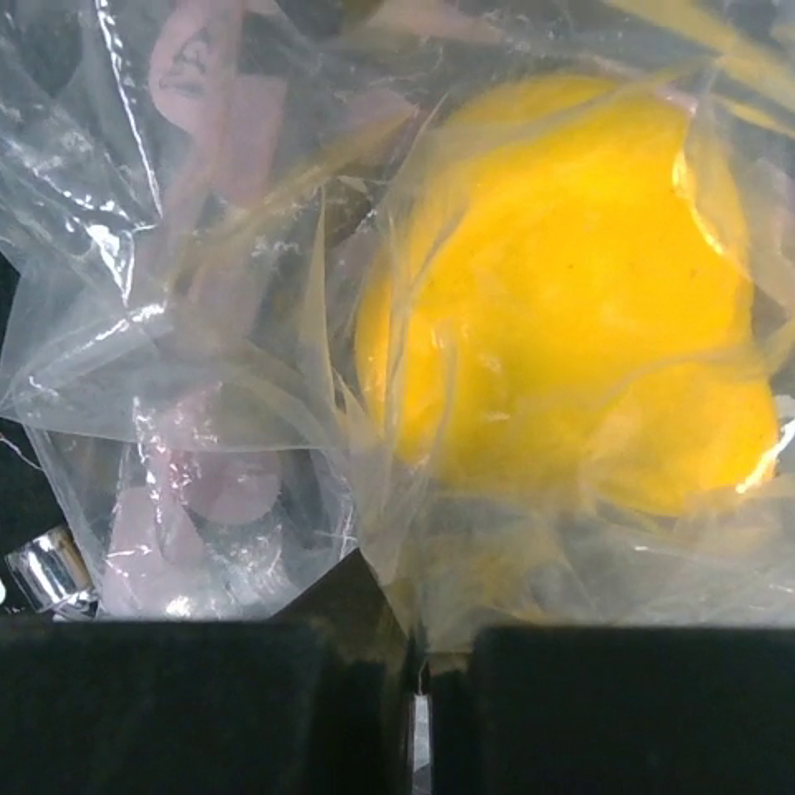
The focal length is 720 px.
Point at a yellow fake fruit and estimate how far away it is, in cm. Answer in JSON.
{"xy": [568, 396], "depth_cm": 13.3}
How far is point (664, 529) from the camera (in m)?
0.15
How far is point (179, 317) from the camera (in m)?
0.17
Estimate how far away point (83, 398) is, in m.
0.18
